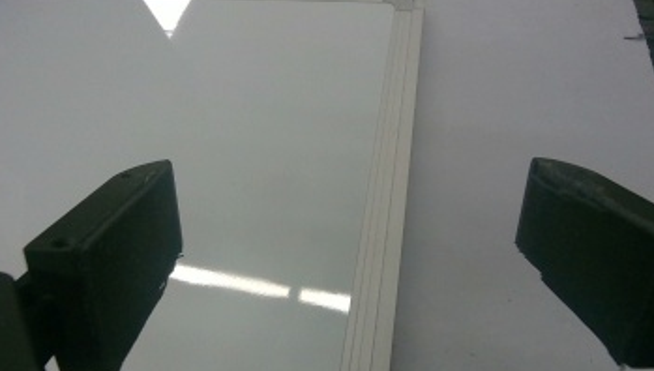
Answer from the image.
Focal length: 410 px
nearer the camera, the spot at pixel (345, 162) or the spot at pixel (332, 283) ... The spot at pixel (332, 283).
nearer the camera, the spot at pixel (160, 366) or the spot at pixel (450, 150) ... The spot at pixel (160, 366).
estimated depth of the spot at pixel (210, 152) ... 0.205 meters.
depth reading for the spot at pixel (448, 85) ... 0.219 meters.
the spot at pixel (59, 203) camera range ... 0.197 meters.
